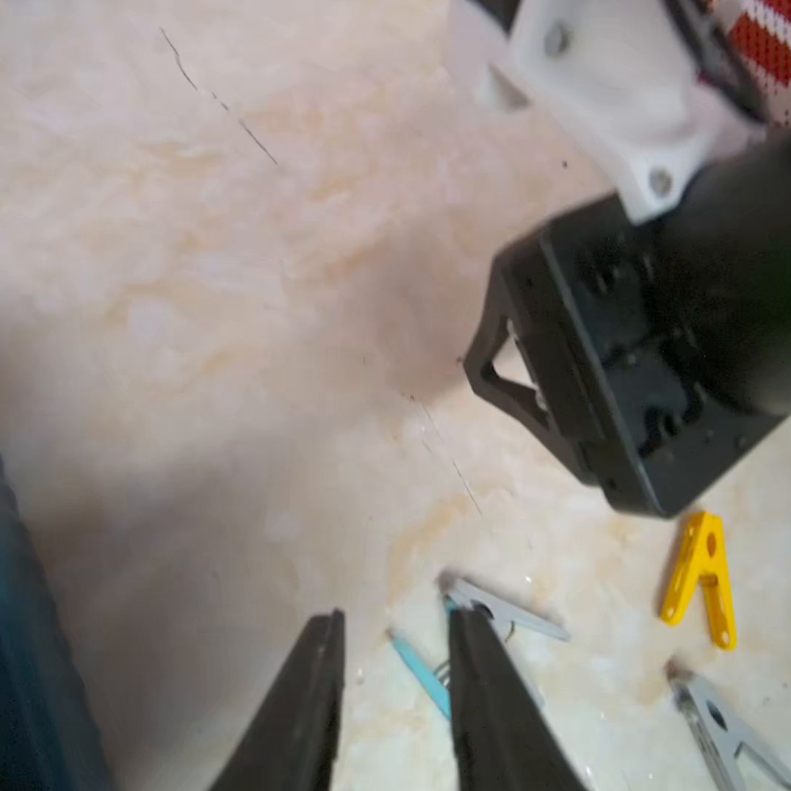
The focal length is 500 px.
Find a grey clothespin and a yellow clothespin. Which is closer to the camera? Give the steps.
Grey clothespin: pixel (725, 737), depth ≈ 21.0 cm
Yellow clothespin: pixel (701, 566), depth ≈ 23.7 cm
Comparison: 21.0 < 23.7
Answer: grey clothespin
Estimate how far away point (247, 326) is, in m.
0.267
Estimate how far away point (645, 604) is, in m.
0.234
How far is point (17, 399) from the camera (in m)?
0.231
